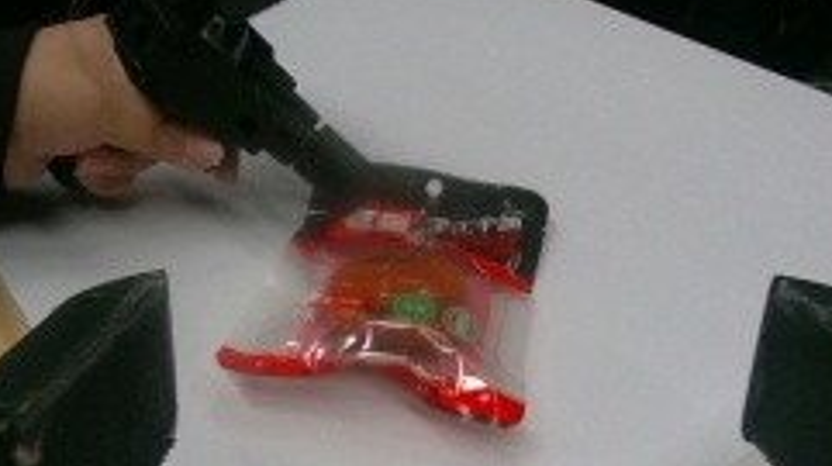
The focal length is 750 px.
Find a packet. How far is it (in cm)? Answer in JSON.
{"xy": [398, 291], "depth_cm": 31.2}
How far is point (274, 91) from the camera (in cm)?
33.7
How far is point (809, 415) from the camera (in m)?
0.086
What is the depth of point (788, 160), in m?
0.437
